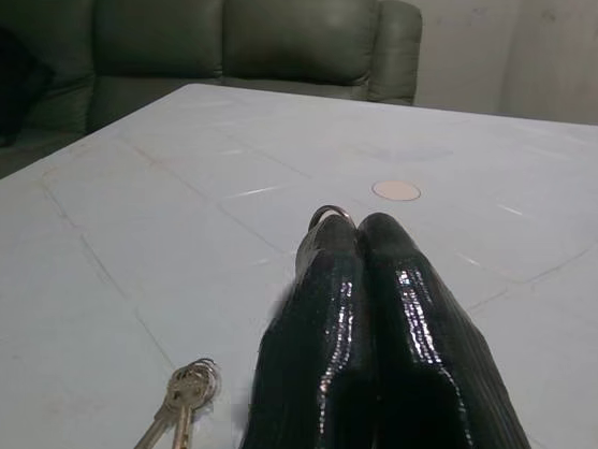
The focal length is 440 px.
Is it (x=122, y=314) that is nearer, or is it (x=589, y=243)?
(x=122, y=314)

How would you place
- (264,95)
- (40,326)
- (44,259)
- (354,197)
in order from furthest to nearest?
1. (264,95)
2. (354,197)
3. (44,259)
4. (40,326)

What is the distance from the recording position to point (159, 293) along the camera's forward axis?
0.282 m

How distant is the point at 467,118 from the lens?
2.669ft

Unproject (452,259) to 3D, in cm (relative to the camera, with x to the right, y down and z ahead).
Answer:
(11.7, 2.7, 33.0)

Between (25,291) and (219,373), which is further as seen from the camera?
(25,291)

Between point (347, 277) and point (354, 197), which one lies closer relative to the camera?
point (347, 277)

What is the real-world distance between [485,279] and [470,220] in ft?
0.312

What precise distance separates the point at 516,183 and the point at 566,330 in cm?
25.5

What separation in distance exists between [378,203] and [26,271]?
0.286m

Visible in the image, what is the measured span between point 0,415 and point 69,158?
0.334 metres

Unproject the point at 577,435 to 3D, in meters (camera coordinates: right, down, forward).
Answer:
(0.128, 0.097, 0.198)

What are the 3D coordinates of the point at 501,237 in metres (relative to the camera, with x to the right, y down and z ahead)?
(0.172, 0.011, 0.363)

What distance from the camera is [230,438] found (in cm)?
19.3

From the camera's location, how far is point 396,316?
65mm

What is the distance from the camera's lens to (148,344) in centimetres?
24.3

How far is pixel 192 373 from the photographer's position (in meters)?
0.222

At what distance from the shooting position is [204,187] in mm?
428

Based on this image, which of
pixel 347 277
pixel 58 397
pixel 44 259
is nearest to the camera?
pixel 347 277

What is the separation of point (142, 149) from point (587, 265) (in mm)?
461

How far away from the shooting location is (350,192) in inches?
17.01

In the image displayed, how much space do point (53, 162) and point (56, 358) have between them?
29.6cm

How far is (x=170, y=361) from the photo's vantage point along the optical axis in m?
0.232
